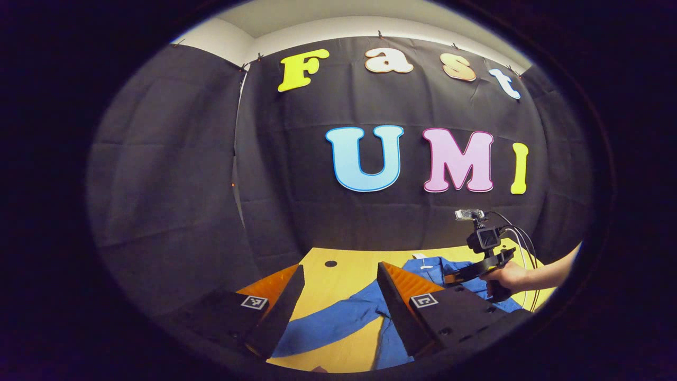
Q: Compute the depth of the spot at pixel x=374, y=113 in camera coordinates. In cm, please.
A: 64.4 centimeters
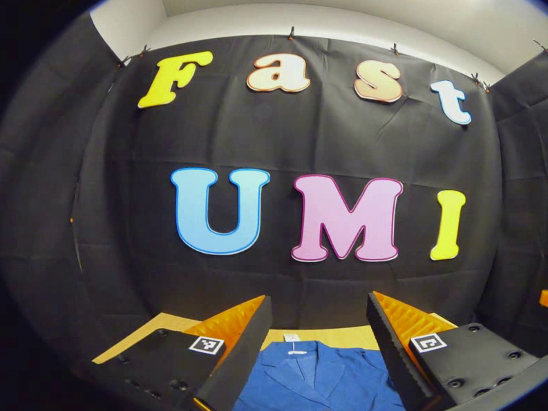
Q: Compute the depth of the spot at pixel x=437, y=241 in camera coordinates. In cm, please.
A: 63.8 centimeters
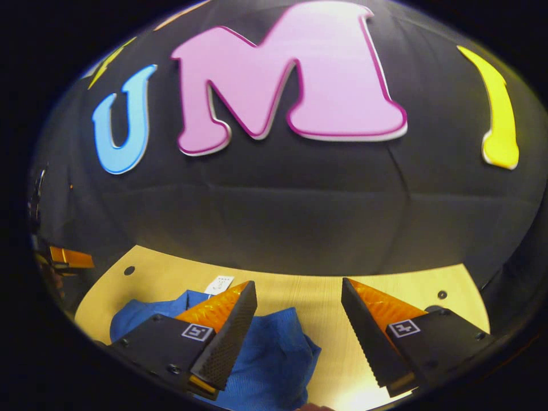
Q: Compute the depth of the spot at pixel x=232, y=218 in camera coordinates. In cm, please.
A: 33.4 centimeters
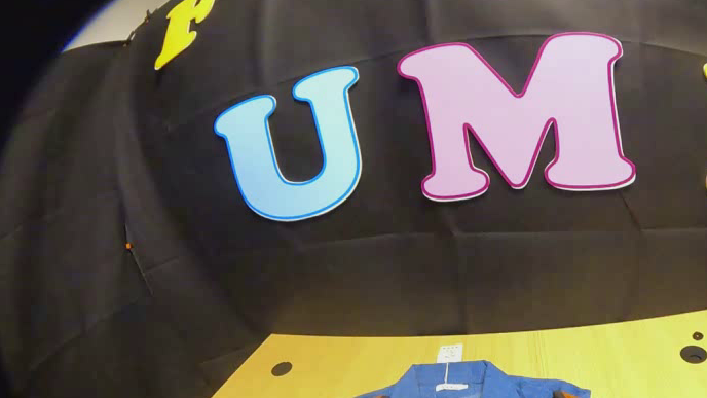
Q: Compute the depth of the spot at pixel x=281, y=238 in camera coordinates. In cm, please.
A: 69.0 centimeters
